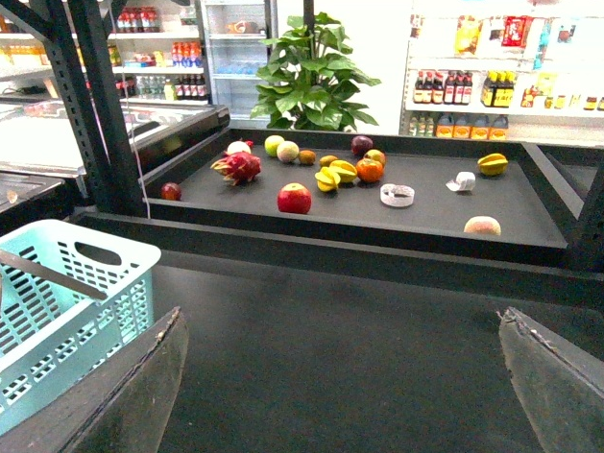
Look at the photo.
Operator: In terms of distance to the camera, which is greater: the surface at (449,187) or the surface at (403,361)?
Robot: surface at (449,187)
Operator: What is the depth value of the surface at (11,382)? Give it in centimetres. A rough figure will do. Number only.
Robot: 38
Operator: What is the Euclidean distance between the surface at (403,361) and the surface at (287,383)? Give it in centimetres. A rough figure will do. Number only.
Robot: 19
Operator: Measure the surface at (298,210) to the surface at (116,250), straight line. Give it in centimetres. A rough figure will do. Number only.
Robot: 52
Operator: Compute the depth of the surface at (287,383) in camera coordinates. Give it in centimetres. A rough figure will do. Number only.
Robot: 58
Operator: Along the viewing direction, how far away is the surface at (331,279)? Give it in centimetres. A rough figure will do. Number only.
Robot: 80
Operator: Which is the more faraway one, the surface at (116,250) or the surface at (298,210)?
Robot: surface at (298,210)
